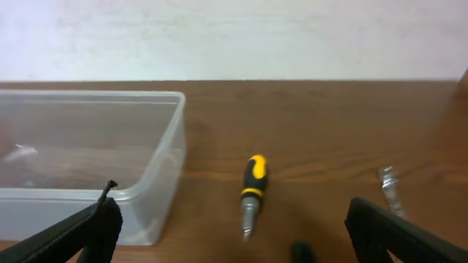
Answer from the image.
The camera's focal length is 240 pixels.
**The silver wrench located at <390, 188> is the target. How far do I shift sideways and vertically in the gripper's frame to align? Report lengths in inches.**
It's 8.3 inches right and 5.1 inches down.

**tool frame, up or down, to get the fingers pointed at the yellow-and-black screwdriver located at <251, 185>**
It's down.

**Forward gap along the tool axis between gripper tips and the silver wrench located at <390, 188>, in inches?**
It's 7.2 inches.

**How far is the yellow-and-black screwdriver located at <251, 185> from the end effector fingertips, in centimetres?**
roughly 19.9 centimetres

